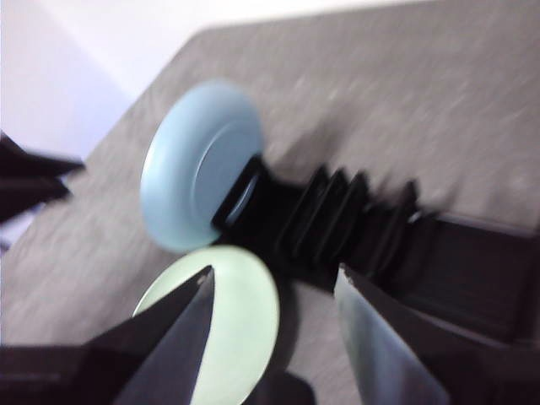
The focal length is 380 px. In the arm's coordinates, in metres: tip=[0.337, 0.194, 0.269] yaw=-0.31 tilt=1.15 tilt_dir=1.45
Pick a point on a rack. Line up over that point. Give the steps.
Rack: pixel (371, 229)
Where the gripper would land: below the image
Error right in the image ≈ 0.017 m
Error up in the image ≈ 0.184 m
Image right, in the arm's axes = (cos(yaw), sin(yaw)) = (cos(-0.31), sin(-0.31)) = (0.952, -0.305)
Image up, in the arm's axes = (-sin(yaw), cos(yaw)) = (0.305, 0.952)
Move = error right × image right + error up × image up = 0.017 × (0.952, -0.305) + 0.184 × (0.305, 0.952) = (0.072, 0.170) m
New position = tip + move = (0.337, 0.194) + (0.072, 0.170) = (0.409, 0.364) m
Distance to move = √(0.072² + 0.170²) = 0.185 m
Lined up before the move (within 0.02 m)? 0.185 ≥ 0.02, so no
